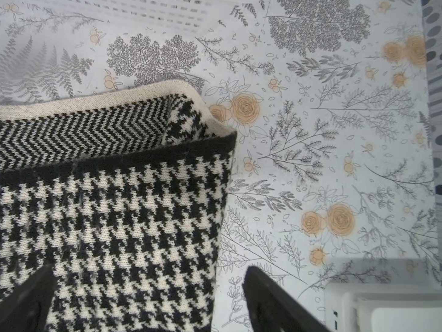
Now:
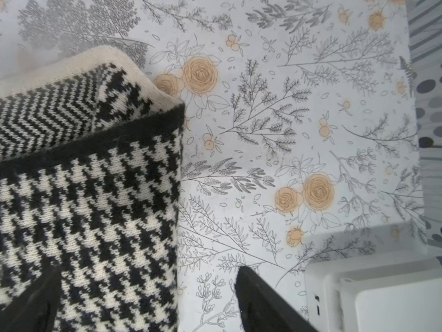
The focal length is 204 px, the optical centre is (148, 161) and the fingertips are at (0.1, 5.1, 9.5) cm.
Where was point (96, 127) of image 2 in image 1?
[167, 141]
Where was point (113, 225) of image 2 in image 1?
[173, 220]
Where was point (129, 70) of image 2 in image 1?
[195, 101]
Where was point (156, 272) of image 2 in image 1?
[202, 265]
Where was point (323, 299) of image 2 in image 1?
[341, 315]
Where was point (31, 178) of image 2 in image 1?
[109, 175]
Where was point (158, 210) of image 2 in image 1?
[210, 213]
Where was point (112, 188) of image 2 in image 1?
[177, 190]
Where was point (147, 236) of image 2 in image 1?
[199, 233]
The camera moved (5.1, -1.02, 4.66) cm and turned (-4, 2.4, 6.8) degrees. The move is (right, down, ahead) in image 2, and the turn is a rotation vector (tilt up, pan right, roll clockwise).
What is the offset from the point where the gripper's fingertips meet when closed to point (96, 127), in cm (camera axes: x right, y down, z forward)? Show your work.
In image 1: (167, 141)
Lens distortion: small
Corrected for the turn = (167, 141) rotated by (4, -2.4, -6.8) degrees = (155, 125)
Disparity in x = 155 - 96 = 59 px
Pixels from centre = 155 - 148 = 7 px
Depth = (focal length · move right - pixels from centre · move ahead) / disparity = (204 · 5.1 - 7 · 4.66) / 59 = (1040.4 - 32.62) / 59 = 1007.78 / 59 = 17.1 cm
Right of the camera ≈ -4.4 cm
Down from the camera ≈ -2.7 cm
Offset = (right, down, depth) - fingertips = (-4.4, -2.7, 17.1) - (0.1, 5.1, 9.5) = (-4.5, -7.8, 7.6) cm
Between the fingers? no
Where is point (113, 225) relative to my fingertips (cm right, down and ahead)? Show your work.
In image 1: (173, 220)
Lens distortion: small
Corrected for the turn = (173, 220) rotated by (4, -2.4, -6.8) degrees = (170, 202)
Disparity in x = 170 - 113 = 57 px
Pixels from centre = 170 - 148 = 22 px
Depth = (focal length · move right - pixels from centre · move ahead) / disparity = (204 · 5.1 - 22 · 4.66) / 57 = (1040.4 - 102.52) / 57 = 937.88 / 57 = 16.5 cm
Right of the camera ≈ -2.9 cm
Down from the camera ≈ 4.8 cm
Offset = (right, down, depth) - fingertips = (-2.9, 4.8, 16.5) - (0.1, 5.1, 9.5) = (-3.0, -0.3, 7.0) cm
Between the fingers? no
